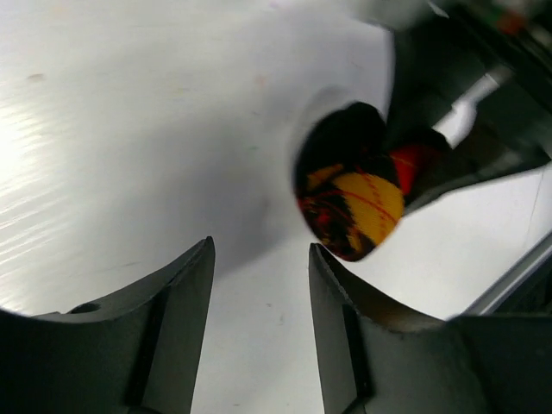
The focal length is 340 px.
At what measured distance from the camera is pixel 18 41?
0.453 ft

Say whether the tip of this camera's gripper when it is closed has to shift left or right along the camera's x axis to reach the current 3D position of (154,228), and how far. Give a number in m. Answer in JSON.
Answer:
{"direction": "left", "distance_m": 0.055}

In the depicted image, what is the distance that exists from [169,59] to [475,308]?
328mm

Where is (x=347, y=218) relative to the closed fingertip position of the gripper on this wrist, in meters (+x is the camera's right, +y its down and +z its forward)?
(0.042, -0.013, 0.021)

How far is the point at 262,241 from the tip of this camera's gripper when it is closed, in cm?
5.2

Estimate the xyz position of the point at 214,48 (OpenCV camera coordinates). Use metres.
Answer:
(-0.031, -0.084, 0.175)

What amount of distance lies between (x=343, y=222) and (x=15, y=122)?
0.506ft

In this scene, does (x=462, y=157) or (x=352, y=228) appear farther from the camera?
(x=352, y=228)

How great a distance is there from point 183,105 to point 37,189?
0.252ft

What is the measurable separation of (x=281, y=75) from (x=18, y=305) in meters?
0.17

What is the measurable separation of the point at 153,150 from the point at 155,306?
0.11 m

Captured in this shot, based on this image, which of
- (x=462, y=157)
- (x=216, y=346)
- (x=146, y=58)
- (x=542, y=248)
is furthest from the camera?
(x=542, y=248)

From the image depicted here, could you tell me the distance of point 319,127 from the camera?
0.20 meters

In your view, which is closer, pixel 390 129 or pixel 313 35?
pixel 390 129

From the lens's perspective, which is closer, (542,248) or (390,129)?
(390,129)

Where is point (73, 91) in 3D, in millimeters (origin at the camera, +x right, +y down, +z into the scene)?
(-90, -52, 149)

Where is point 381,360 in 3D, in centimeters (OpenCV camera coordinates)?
(1.6, 2.3, 5.0)

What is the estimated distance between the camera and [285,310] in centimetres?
21.6

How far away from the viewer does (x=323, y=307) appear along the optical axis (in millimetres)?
106

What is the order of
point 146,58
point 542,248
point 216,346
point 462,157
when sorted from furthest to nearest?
point 542,248
point 216,346
point 146,58
point 462,157

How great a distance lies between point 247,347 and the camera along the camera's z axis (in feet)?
0.68

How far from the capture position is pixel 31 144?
0.473ft

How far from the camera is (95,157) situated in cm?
15.6

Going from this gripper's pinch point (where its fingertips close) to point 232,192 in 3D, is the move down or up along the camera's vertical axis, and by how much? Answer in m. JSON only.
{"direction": "up", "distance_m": 0.027}

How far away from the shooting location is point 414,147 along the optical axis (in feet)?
0.58

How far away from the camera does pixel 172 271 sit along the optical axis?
105 millimetres

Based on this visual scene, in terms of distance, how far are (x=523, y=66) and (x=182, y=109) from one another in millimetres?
141
